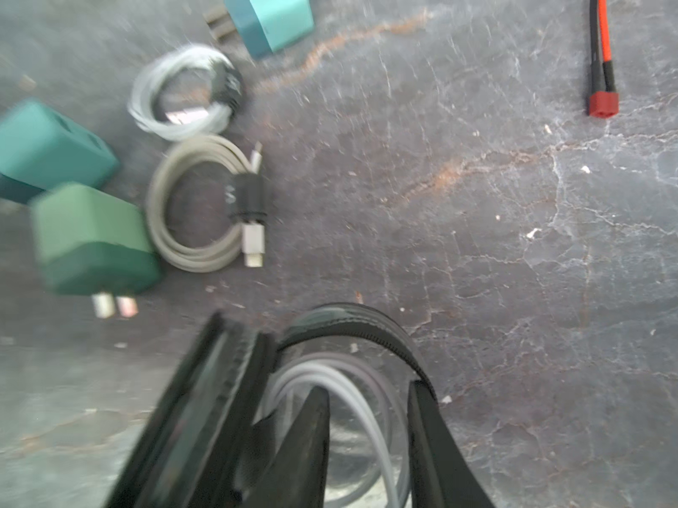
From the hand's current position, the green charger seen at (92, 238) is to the left.
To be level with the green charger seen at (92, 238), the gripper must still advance 5.5 cm.
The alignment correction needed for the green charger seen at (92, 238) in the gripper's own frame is 12.6 cm left and 3.3 cm up.
